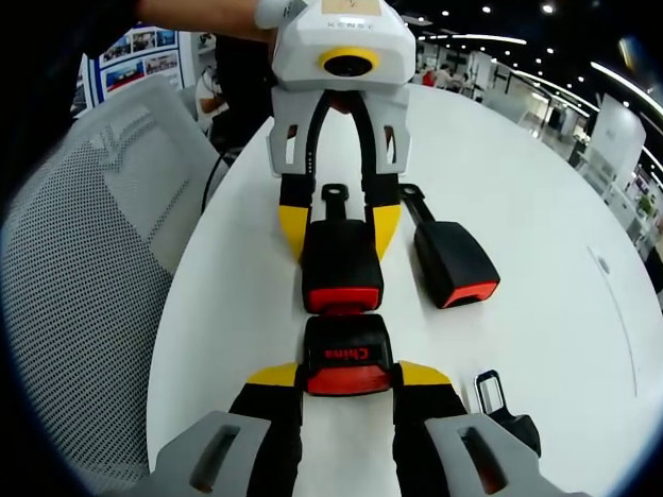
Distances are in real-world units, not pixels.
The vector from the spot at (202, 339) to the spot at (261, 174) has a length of 21.9 cm.
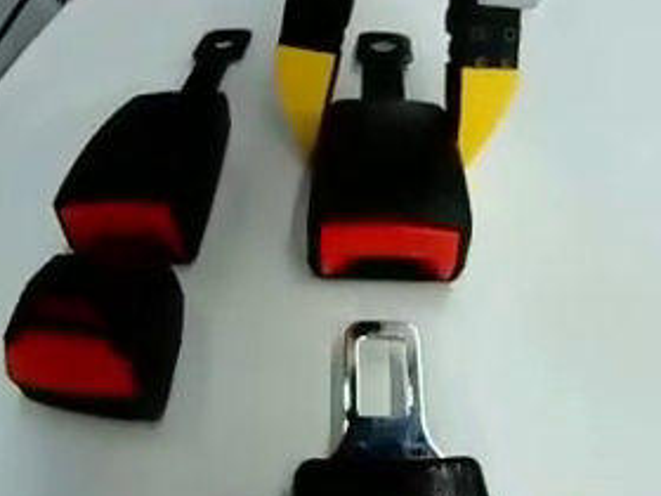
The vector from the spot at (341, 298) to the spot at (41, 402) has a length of 10.7 cm.
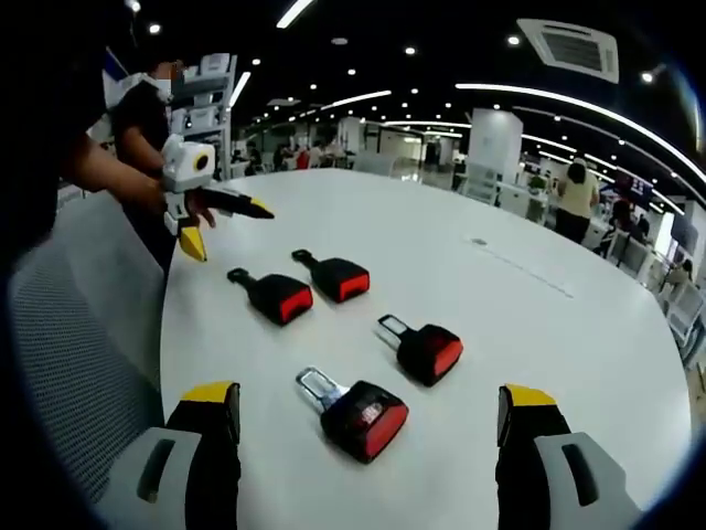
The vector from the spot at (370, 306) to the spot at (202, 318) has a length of 21.2 cm.
